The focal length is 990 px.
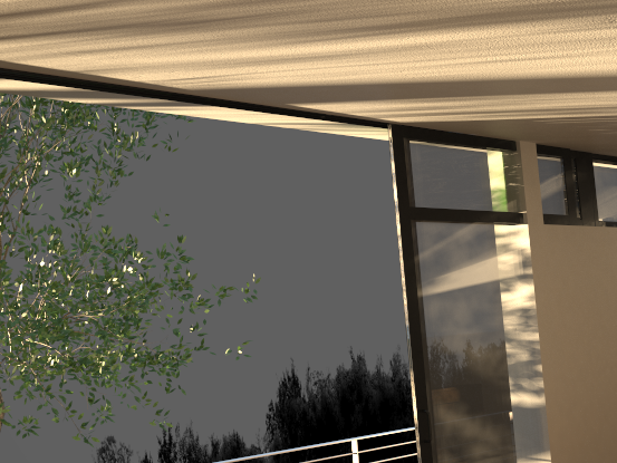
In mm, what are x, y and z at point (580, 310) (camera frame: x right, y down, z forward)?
(1679, 489, 6045)

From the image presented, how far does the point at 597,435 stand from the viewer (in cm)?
598

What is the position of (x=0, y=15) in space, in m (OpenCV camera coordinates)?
(-0.85, -0.60, 2.79)

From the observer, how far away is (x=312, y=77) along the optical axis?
372cm

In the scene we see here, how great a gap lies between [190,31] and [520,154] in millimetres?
3312

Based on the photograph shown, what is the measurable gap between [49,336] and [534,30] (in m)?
5.39

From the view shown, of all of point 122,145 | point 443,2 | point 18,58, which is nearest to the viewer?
point 443,2

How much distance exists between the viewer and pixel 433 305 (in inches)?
204

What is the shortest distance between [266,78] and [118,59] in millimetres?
592

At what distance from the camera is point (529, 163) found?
5.88 meters

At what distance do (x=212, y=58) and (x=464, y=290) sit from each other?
2.47m

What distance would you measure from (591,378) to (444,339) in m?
1.37

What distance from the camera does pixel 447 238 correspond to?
5.33 m

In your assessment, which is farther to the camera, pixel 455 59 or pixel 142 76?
pixel 142 76

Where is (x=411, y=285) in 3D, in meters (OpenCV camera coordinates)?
(0.53, 0.28, 5.07)

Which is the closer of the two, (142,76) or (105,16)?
(105,16)

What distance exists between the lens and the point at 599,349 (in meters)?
6.13

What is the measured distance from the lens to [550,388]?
5.72m

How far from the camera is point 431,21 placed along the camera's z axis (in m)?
2.72

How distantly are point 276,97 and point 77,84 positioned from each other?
2.75 ft

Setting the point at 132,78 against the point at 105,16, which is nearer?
the point at 105,16

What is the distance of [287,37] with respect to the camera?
299 cm

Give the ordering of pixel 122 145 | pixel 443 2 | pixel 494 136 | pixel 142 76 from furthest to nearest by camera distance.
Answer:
pixel 122 145 → pixel 494 136 → pixel 142 76 → pixel 443 2
